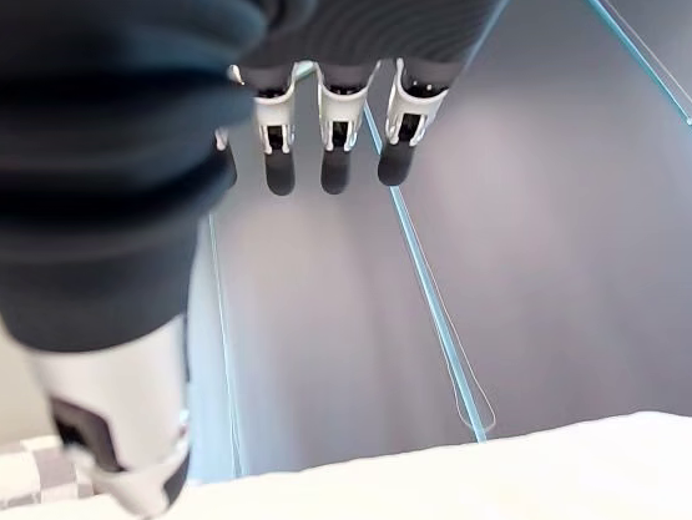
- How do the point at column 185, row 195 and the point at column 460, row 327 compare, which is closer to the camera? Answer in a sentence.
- For the point at column 185, row 195 versus the point at column 460, row 327, closer to the camera is the point at column 185, row 195.
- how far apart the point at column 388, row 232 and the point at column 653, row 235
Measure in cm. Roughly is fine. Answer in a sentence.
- The vector from the point at column 388, row 232 to the point at column 653, row 235 has a length of 57 cm.
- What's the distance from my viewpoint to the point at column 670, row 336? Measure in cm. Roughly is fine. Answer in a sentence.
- The z-distance from the camera to the point at column 670, row 336 is 78 cm.
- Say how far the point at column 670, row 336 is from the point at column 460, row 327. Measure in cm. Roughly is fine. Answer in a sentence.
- The point at column 670, row 336 and the point at column 460, row 327 sit about 39 cm from each other.
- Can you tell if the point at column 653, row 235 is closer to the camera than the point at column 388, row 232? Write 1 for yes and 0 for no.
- 1
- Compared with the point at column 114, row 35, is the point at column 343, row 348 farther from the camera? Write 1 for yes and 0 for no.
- 1
